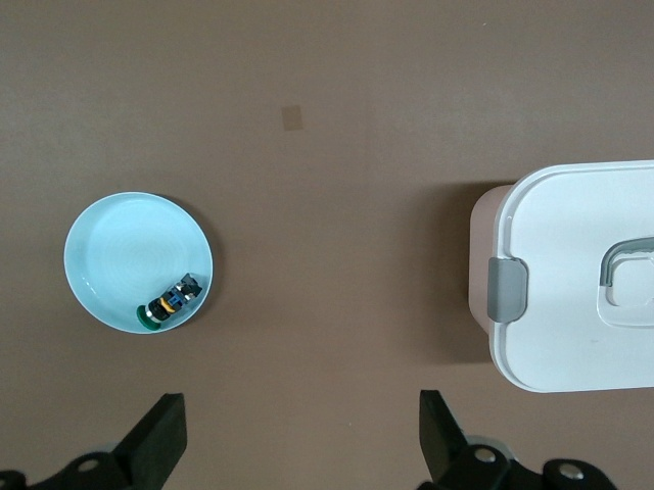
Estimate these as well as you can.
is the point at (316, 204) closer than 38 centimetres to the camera No
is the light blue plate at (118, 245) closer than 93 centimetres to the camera Yes
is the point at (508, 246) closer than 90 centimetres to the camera Yes
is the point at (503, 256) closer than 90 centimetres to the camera Yes
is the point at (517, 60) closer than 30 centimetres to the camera No
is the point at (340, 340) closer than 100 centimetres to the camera Yes
